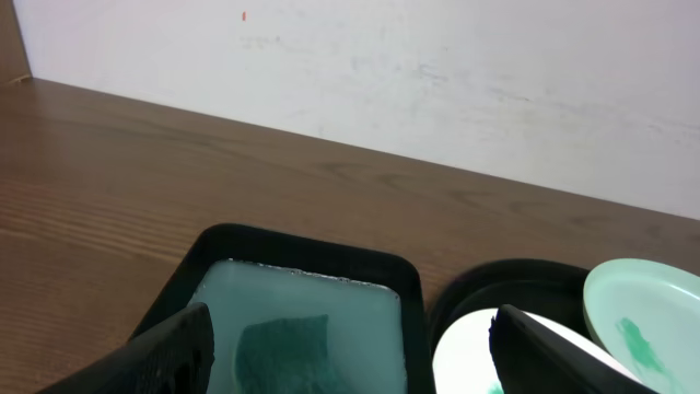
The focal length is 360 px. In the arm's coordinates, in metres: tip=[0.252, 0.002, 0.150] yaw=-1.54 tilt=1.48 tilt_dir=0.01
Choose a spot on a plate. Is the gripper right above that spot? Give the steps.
Plate: pixel (640, 293)
Spot straight below the gripper: below the image
Error right in the image ≈ 0.350 m
Error up in the image ≈ 0.210 m
Image right, in the arm's axes = (cos(yaw), sin(yaw)) = (cos(-1.54), sin(-1.54)) = (0.031, -1.000)
Image up, in the arm's axes = (-sin(yaw), cos(yaw)) = (1.000, 0.031)
Move = error right × image right + error up × image up = 0.350 × (0.031, -1.000) + 0.210 × (1.000, 0.031) = (0.221, -0.343) m
New position = tip + move = (0.252, 0.002) + (0.221, -0.343) = (0.473, -0.341) m
Length of the move = √(0.221² + (-0.343)²) = 0.408 m
Lined up (within 0.02 m)? 0.408 ≥ 0.02, so no
